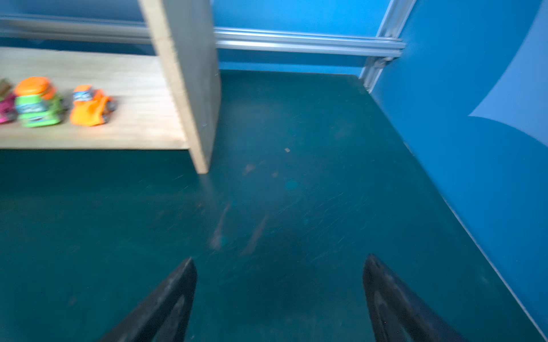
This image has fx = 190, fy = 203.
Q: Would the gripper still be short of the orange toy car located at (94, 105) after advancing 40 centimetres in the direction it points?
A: No.
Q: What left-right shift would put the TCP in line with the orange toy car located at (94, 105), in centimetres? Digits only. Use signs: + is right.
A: -21.5
